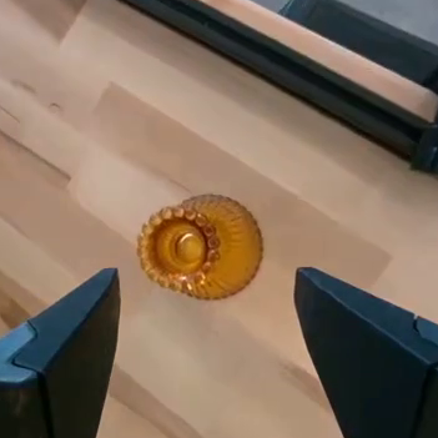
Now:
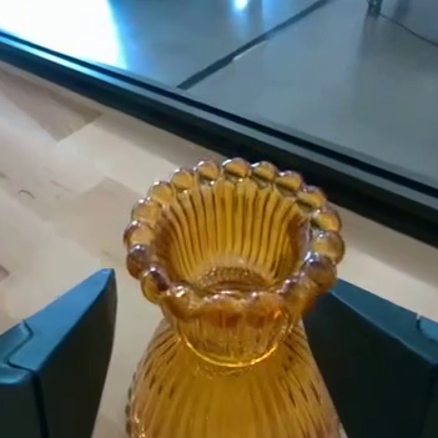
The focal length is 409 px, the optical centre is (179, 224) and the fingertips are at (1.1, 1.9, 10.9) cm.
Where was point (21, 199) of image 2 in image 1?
[54, 112]
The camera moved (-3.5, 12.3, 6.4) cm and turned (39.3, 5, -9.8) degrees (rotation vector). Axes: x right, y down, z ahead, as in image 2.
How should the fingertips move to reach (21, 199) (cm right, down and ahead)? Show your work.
Match in image 1: (54, 112)
Lens distortion: small
With the camera's turn undone = (54, 112) rotated by (-39.3, -5, 9.8) degrees = (4, 380)
Parallax in y = 380 - 199 = 181 px
Pixels from centre = 380 - 224 = 156 px
Depth = (focal length * move down - pixels from centre * move ahead) / parallax = (409 * 12.3 - 156 * 6.4) / 181 = (5030.7 - 998.4) / 181 = 4032.3 / 181 = 22.3 cm
Right of the camera = (x - centre x) * depth / focal length = (21 - 179) * 22.3 / 409 = -8.6 cm
Down from the camera = (y - centre y) * depth / focal length = (199 - 224) * 22.3 / 409 = -1.4 cm
Offset = (right, down, depth) - fingertips = (-8.6, -1.4, 22.3) - (1.1, 1.9, 10.9) = (-9.7, -3.3, 11.4) cm
Between the fingers? no
